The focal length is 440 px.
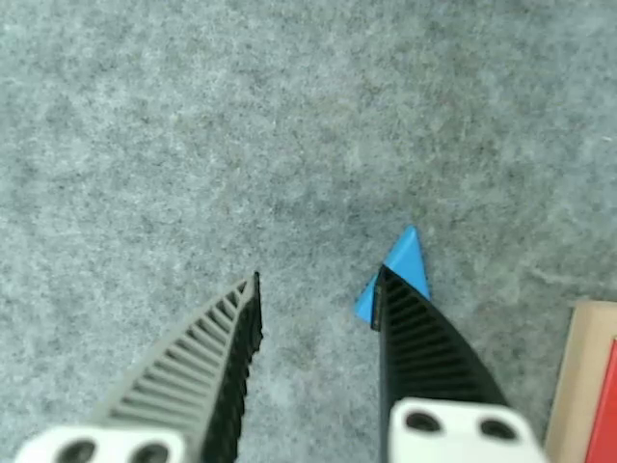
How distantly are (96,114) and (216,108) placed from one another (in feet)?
0.12

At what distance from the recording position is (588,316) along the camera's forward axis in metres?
0.15

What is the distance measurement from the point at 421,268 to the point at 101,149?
0.348 ft

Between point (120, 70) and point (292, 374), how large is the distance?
0.11m

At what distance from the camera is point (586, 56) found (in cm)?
14.2

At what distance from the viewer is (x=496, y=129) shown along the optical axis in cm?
14.2

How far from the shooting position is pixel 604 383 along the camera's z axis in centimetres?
14.4

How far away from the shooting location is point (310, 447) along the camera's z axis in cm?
15.2

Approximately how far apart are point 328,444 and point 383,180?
92 mm

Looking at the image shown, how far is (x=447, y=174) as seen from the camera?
14.3 cm

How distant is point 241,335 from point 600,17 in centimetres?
14.9

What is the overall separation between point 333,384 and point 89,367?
0.08 metres

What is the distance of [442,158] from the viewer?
0.466 feet

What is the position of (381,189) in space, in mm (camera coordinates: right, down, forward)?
(27, -12, 142)

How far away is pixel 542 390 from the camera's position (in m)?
0.15

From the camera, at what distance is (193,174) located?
137 millimetres

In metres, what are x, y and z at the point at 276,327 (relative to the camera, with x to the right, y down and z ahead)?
(-0.007, 0.033, 0.145)

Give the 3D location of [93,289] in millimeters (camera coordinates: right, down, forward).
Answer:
(-65, 20, 140)
